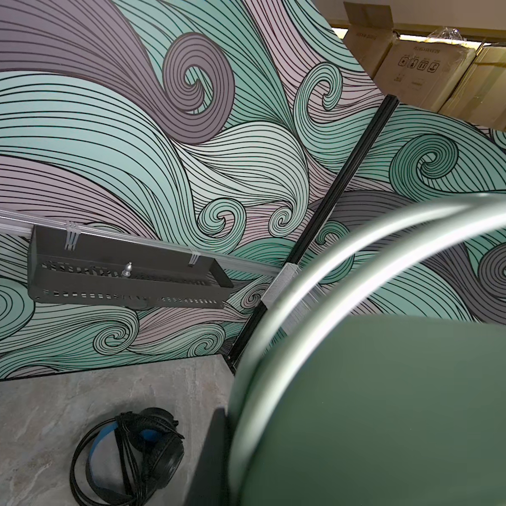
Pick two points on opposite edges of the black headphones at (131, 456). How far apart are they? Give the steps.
Physical size ≈ 22.7 cm
Endpoints: (73, 456), (183, 456)
Size in the image = 183 - 73 = 110 px
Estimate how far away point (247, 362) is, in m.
0.088
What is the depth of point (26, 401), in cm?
63.5
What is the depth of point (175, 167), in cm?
60.3
